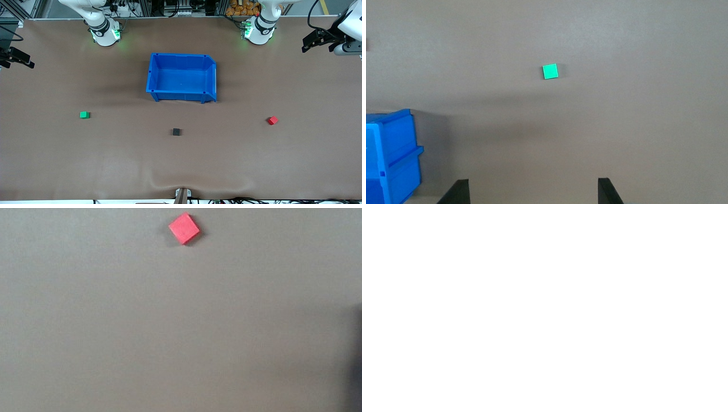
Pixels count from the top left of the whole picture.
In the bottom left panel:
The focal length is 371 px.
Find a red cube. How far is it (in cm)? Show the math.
Location: (185, 227)
Edge pixels: (176, 218), (193, 240)
Apparent span = sqrt((193 - 176)^2 + (240 - 218)^2) = 28 px
Real span: about 4.2 cm
Depth = focal length * real span / apparent span = 371 * 4.2 / 28 = 55.6 cm
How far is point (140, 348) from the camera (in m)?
0.64
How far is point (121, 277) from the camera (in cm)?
61.0
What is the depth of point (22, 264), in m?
0.61
